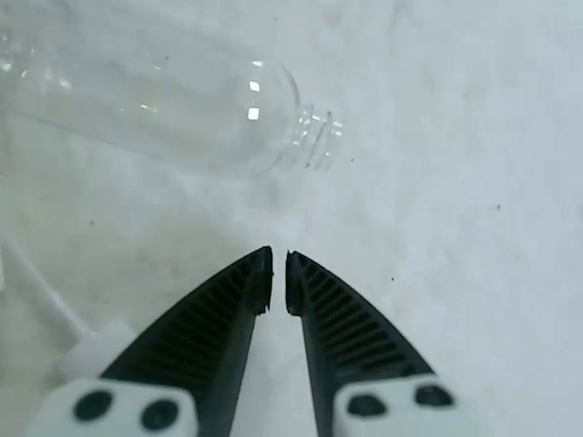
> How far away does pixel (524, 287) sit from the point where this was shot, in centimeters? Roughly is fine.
16
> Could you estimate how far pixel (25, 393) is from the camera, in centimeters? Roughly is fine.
14
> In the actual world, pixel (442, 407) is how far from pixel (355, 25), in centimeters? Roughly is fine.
15
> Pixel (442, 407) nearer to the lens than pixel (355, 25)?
Yes
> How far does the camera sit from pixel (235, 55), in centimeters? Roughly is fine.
16
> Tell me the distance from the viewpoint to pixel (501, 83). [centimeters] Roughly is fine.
18
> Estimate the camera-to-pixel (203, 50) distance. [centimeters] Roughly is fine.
16
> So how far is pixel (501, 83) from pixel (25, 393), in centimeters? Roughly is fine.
22
